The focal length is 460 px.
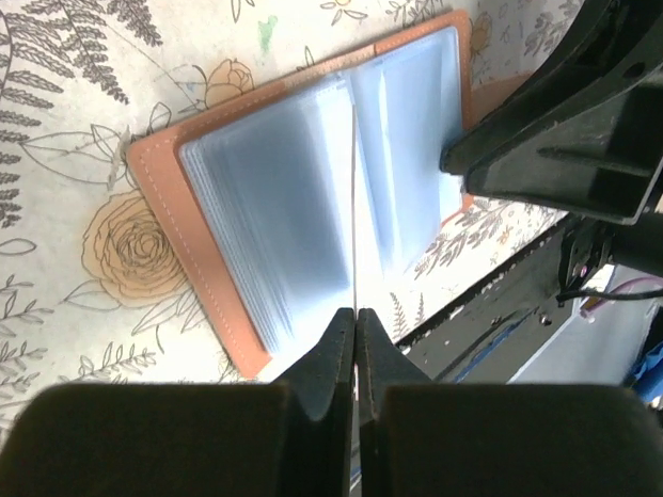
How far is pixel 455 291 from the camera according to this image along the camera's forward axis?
0.29m

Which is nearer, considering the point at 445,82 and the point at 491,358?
the point at 445,82

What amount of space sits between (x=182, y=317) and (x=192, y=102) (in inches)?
2.93

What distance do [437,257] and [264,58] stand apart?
0.15 metres

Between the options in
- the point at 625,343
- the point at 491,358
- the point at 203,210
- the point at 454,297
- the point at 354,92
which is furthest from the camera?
the point at 625,343

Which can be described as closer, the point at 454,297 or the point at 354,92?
the point at 354,92

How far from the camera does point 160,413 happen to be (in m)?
0.03

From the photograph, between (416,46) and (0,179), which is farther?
(416,46)

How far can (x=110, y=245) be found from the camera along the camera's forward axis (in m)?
0.14

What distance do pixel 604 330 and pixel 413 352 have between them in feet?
1.31

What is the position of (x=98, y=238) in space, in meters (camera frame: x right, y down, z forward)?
(-0.070, -0.003, 0.143)

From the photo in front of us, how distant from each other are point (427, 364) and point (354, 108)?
0.18 m

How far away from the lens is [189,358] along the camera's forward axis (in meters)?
0.18

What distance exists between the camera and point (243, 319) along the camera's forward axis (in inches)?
7.18

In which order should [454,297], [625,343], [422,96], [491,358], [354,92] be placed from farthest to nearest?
[625,343] > [491,358] > [454,297] > [422,96] > [354,92]

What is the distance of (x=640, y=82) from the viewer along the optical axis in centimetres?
17.0

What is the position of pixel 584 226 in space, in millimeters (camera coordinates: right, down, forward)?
(216, -19, 376)

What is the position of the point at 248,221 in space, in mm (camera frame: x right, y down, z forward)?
(-30, -10, 168)

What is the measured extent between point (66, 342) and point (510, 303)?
0.30m

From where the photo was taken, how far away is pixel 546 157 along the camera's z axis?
19.5 centimetres

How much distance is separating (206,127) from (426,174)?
0.11 m

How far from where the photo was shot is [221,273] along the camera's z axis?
0.17 m

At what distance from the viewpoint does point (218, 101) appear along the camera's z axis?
0.15 meters
